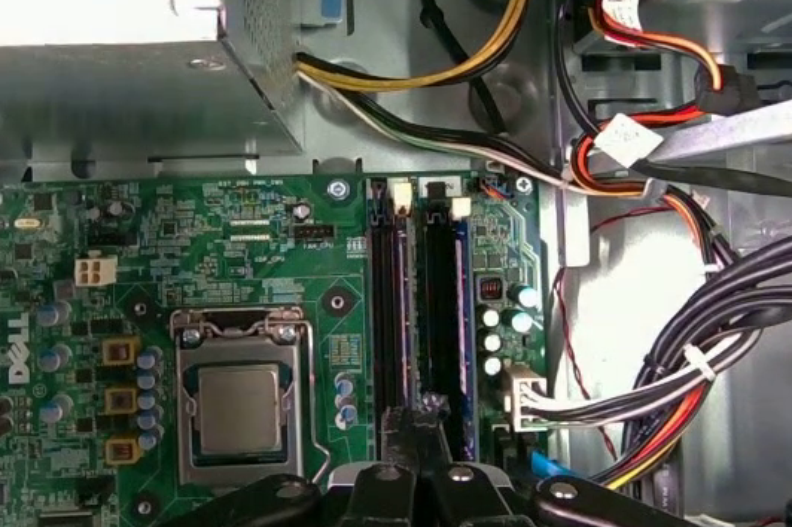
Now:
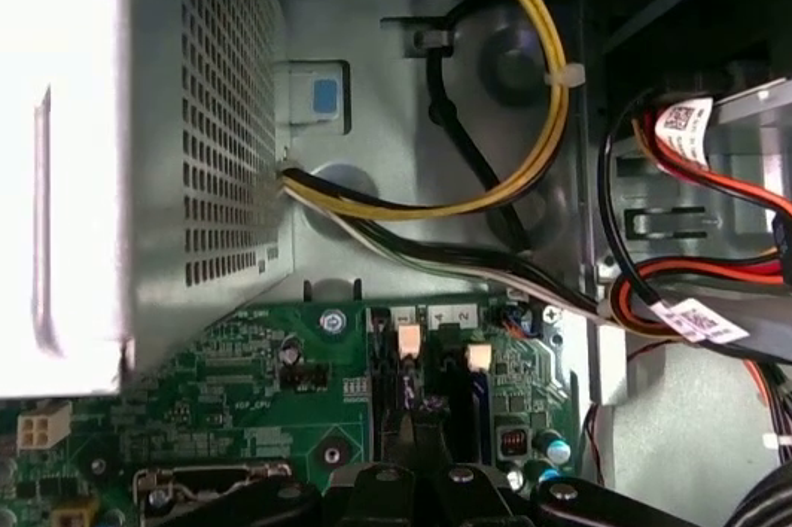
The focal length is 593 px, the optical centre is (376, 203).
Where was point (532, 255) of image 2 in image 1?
[508, 136]
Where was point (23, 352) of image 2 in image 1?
[156, 13]
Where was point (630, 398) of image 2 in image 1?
[593, 263]
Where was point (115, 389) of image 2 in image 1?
[212, 37]
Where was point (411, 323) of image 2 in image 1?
[404, 191]
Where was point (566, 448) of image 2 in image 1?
[535, 295]
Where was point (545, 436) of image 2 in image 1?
[518, 287]
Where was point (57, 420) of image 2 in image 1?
[107, 266]
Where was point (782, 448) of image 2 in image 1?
[707, 274]
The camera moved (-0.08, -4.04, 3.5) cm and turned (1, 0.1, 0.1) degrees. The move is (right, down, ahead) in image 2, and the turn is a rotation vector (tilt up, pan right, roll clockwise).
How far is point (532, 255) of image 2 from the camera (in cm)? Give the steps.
Same point in image 1: (508, 136)
Lens distortion: small
Without the rotation = (508, 136) rotated by (-1, -0.1, -0.1) degrees = (507, 146)
Shift in y = 146 - 255 = -109 px
Pixels from centre = 146 - 203 = -57 px
Depth = (focal length * move down - pixels from centre * move ahead) / shift = (593 * (-4.04) - (-57) * 3.5) / (-109) = (-2395.72 - (-199.5)) / (-109) = -2196.22 / (-109) = 20.1 cm
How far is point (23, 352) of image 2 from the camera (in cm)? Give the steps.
Same point in image 1: (156, 13)
Lens distortion: small
Without the rotation = (156, 13) rotated by (-1, -0.1, -0.1) degrees = (156, 25)
Shift in y = 25 - 352 = -327 px
Pixels from centre = 25 - 203 = -178 px
Depth = (focal length * move down - pixels from centre * move ahead) / shift = (593 * (-4.04) - (-178) * 3.5) / (-327) = (-2395.72 - (-623)) / (-327) = -1772.72 / (-327) = 5.4 cm
